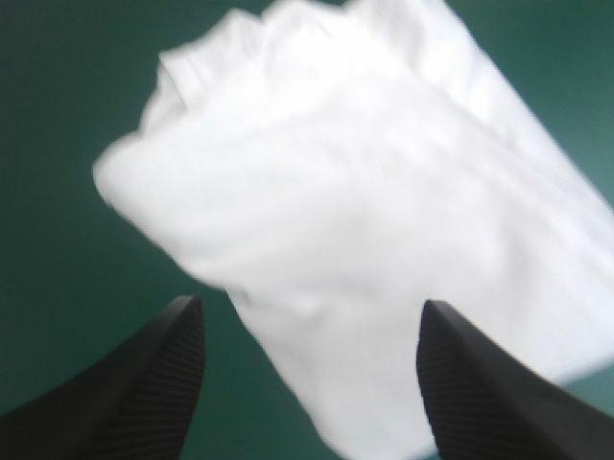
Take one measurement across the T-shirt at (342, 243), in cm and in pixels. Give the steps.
Physical span ≈ 18.7 cm
Edges: (243, 323), (521, 100)
Apparent span = sqrt((521 - 243)^2 + (323 - 100)^2) = 356 px
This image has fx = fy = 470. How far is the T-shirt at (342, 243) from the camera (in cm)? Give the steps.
Distance from the camera = focal length * physical span / apparent span = 470 * 18.7 / 356 = 24.7 cm
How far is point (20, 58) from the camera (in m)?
0.37
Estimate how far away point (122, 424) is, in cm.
7.3
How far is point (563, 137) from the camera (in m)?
0.23
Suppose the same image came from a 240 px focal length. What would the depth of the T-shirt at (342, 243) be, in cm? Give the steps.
Distance from the camera = focal length * physical span / apparent span = 240 * 18.7 / 356 = 12.6 cm
